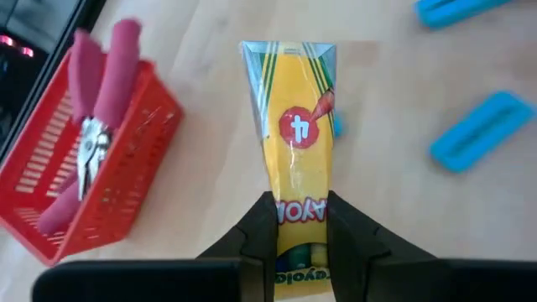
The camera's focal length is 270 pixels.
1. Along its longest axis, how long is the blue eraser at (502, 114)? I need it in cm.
Somewhere around 5.3 cm.
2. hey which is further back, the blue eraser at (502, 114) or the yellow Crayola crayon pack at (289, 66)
My answer is the blue eraser.
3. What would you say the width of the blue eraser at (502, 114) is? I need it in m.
I'd estimate 0.022 m.
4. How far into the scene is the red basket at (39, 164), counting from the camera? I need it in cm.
23.6 cm, roughly.
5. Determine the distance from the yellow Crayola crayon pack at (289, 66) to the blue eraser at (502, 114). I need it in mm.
approx 129 mm
